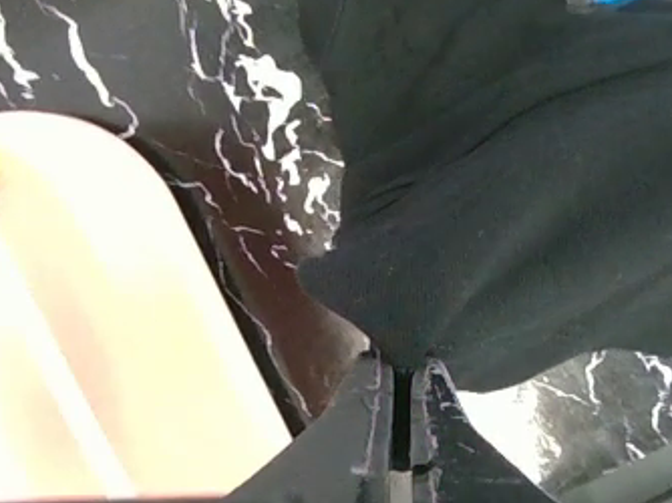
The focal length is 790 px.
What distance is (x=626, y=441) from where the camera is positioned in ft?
1.441

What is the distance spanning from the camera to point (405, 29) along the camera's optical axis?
0.405 meters

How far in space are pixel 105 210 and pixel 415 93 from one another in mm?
186

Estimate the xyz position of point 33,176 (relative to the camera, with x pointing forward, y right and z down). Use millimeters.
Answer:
(453, -167, -42)

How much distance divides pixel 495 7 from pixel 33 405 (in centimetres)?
28.0

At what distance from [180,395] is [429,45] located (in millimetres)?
241

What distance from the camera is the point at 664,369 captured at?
42.9cm

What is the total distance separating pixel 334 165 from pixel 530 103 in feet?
0.400

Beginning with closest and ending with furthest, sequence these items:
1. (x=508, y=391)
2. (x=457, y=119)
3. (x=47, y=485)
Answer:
(x=47, y=485)
(x=457, y=119)
(x=508, y=391)

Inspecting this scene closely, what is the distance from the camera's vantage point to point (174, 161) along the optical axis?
1.531 feet

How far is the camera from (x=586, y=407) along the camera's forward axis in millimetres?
441

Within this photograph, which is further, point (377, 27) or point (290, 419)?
point (290, 419)

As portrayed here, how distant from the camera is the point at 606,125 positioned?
0.337 m

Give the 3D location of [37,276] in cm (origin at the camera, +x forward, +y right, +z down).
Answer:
(46.1, -16.8, 1.4)

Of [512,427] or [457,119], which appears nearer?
[457,119]

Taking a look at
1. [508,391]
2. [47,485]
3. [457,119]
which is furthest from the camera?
[508,391]

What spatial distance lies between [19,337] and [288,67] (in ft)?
0.717

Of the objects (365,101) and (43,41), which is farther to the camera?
(43,41)

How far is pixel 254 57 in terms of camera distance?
0.449 m

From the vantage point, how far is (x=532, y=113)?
37.0cm

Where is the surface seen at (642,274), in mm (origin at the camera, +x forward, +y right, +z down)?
(344, 139, 10)

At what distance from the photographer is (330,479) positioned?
0.281ft

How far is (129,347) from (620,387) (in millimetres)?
283
